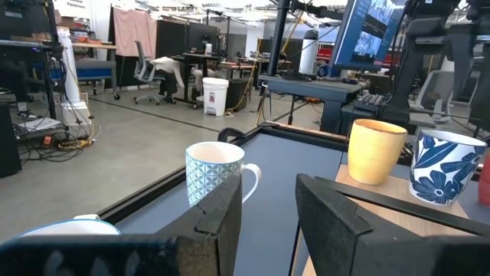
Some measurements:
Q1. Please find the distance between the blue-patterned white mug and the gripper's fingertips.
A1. Approx. 214 millimetres

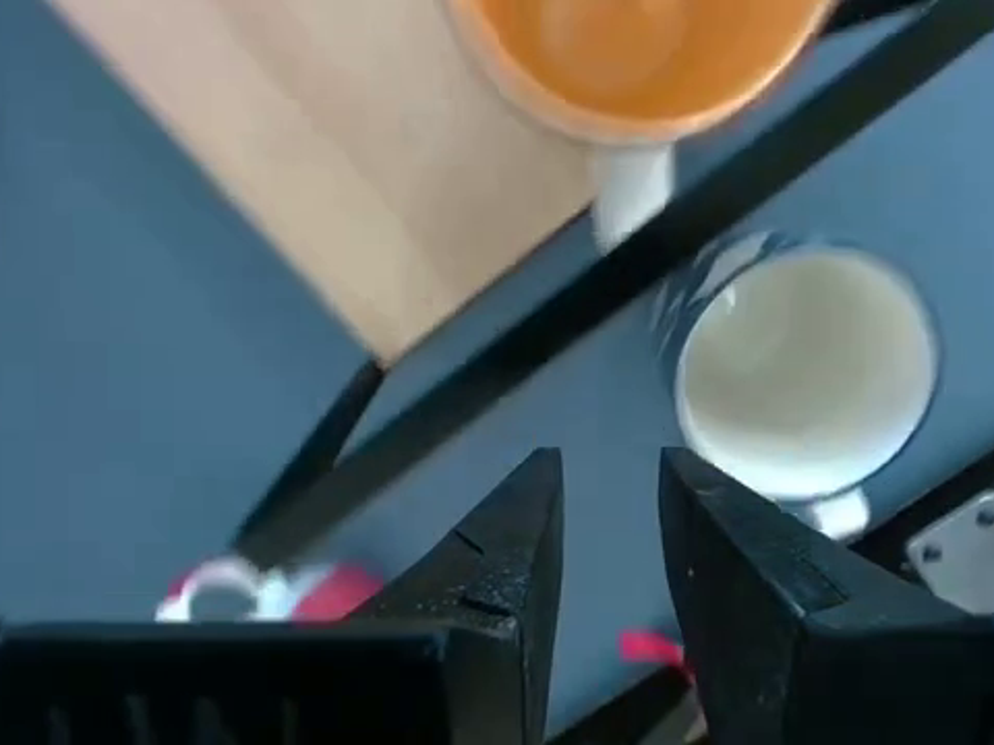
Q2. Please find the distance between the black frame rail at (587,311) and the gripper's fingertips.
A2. Approx. 215 millimetres

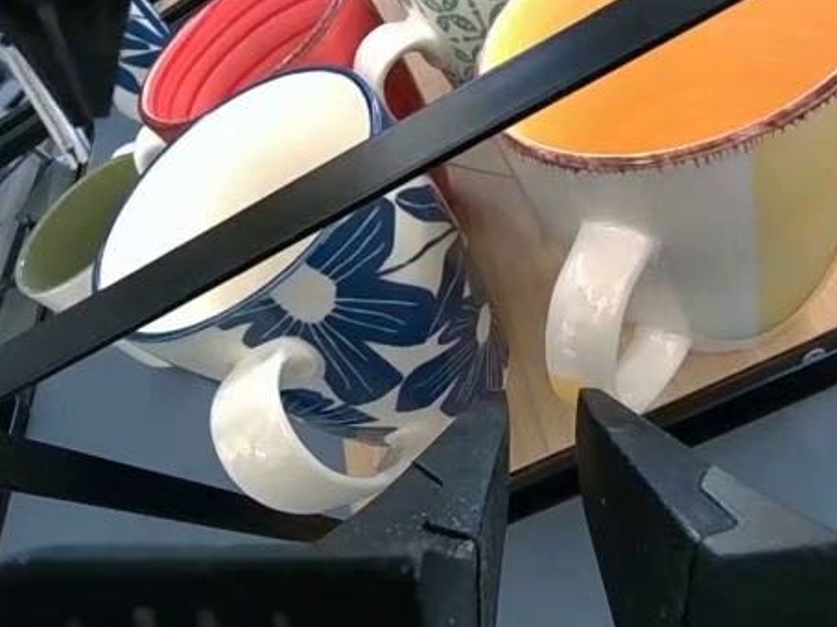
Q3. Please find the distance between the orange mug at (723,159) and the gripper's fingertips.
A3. Approx. 68 millimetres

